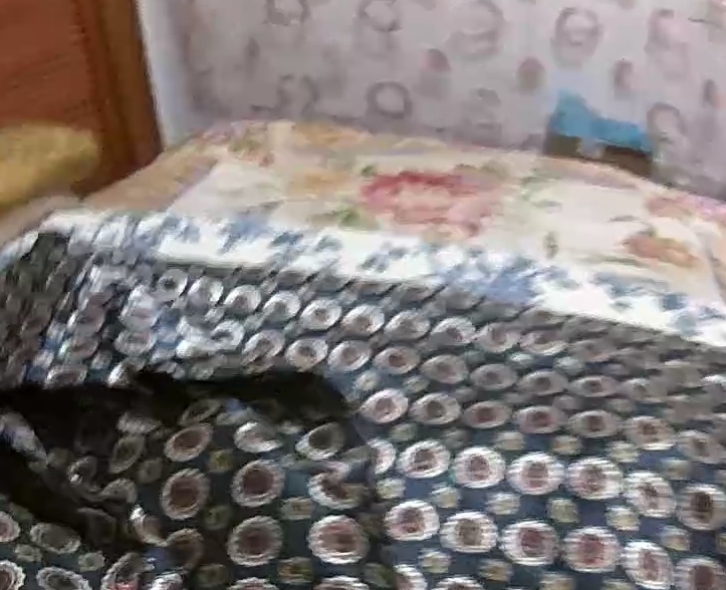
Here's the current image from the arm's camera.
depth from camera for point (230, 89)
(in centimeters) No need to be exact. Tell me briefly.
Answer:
Point (230, 89) lies at roughly 220 centimeters from the camera.
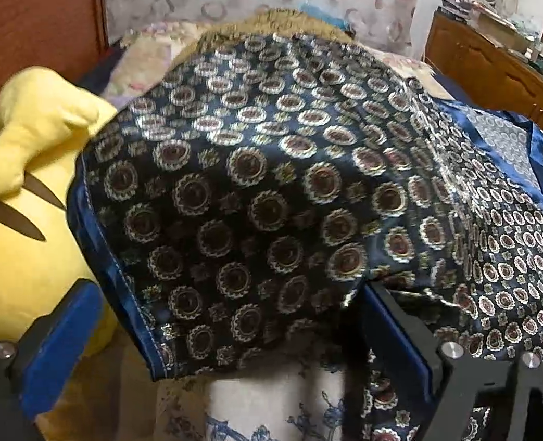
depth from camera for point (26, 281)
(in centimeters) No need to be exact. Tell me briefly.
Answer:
Point (26, 281) lies at roughly 22 centimeters from the camera.
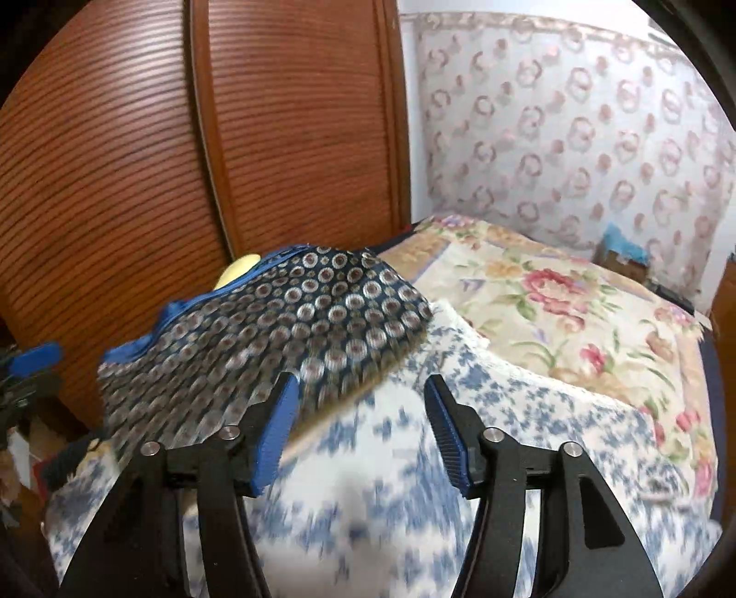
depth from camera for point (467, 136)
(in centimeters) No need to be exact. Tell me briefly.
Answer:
Point (467, 136) lies at roughly 153 centimeters from the camera.
